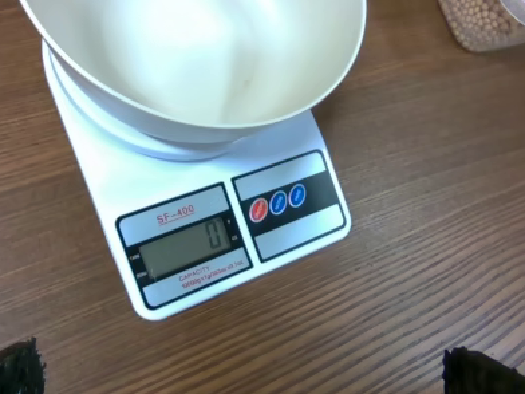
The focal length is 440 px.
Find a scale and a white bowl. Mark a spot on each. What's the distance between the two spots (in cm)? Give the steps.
Scale: at (216, 212), depth ≈ 26.1 cm
White bowl: at (206, 54), depth ≈ 26.1 cm
Difference in the image plane ≈ 9.5 cm
Depth difference = 26.1 - 26.1 = 0.0 cm
Straight-line distance = √(difference in the image plane² + depth difference²) = √(9.5² + 0.0²) = 9.5 cm
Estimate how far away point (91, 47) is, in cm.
23.2
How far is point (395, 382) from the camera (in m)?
0.299
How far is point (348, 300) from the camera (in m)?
0.300
